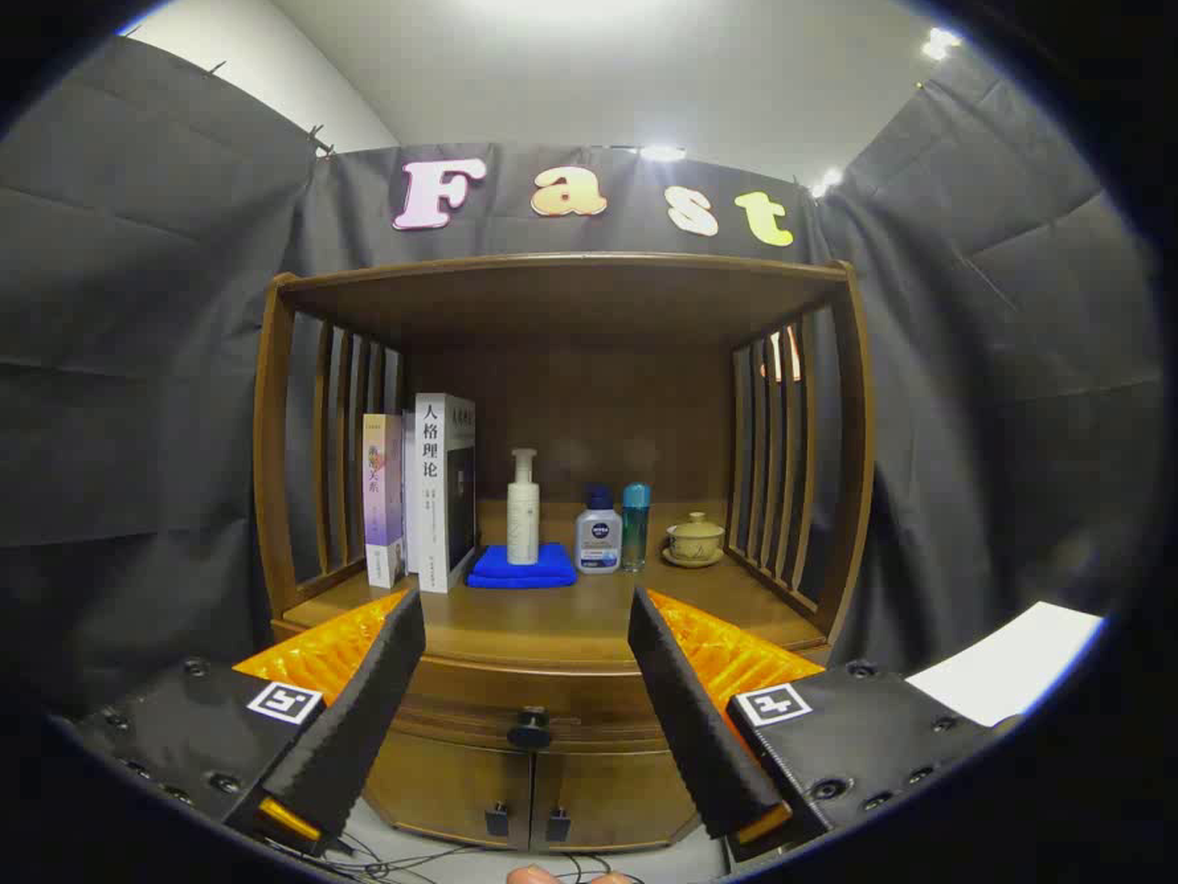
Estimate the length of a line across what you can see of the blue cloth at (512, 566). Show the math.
Actual size ≈ 12.6 cm
Endpoints: (469, 569), (571, 564)
Apparent size = √((571 − 469)² + (569 − 564)²) = 102 px
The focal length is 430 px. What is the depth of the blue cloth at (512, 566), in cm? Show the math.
Distance from the camera = focal length × actual size / apparent size = 430 × 12.6 / 102 = 53.1 cm
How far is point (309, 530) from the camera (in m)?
0.881
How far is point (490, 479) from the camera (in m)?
0.671
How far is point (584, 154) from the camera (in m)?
1.278
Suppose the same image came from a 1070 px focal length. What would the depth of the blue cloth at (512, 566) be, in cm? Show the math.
Distance from the camera = focal length × actual size / apparent size = 1070 × 12.6 / 102 = 132.2 cm
